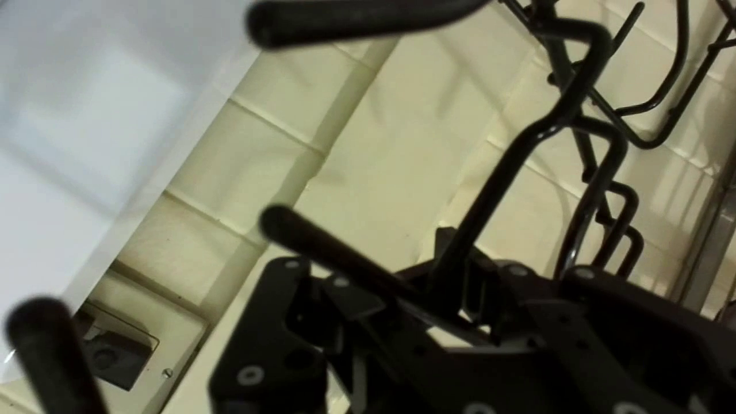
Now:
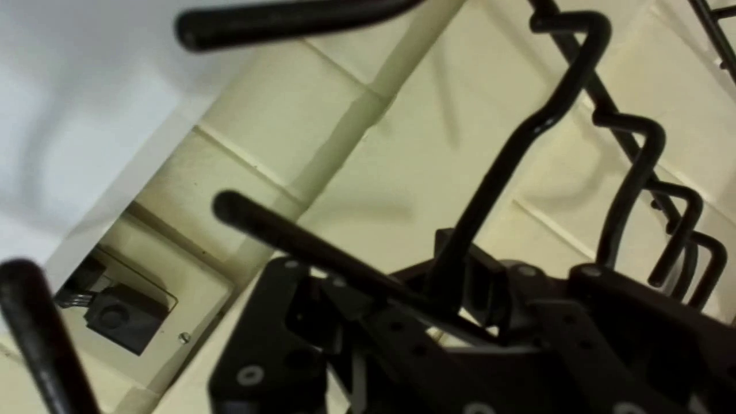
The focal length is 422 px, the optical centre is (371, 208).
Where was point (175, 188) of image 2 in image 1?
[151, 245]
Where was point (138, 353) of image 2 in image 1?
[127, 389]
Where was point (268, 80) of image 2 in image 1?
[223, 147]
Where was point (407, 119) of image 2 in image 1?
[343, 168]
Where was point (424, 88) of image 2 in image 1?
[354, 141]
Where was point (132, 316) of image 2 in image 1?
[120, 357]
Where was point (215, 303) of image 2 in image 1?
[192, 340]
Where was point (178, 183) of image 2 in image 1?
[153, 240]
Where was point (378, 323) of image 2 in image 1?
on the gripper
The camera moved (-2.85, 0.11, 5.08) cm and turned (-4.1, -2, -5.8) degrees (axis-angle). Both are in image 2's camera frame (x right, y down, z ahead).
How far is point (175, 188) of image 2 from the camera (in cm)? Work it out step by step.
Match in image 1: (151, 245)
Lens distortion: small
With the camera's turn undone = (151, 245) rotated by (4.1, 2, 5.8) degrees = (169, 193)
Disparity in x = 169 − 175 = -6 px, too small to triangulate
Depth ≈ 24.8 cm
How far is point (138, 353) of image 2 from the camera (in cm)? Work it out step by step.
Match in image 1: (127, 389)
Lens distortion: small
With the camera's turn undone = (127, 389) rotated by (4.1, 2, 5.8) degrees = (137, 328)
Disparity in y = 328 − 353 = -25 px
Pixels from centre = 328 − 208 = 120 px
Depth = (focal length × move down − pixels from centre × move ahead) ÷ disparity = (422 × 0.11 − 120 × 5.08) ÷ (-25) = (46.42 − 609.6) ÷ (-25) = -563.18 ÷ (-25) = 22.5 cm
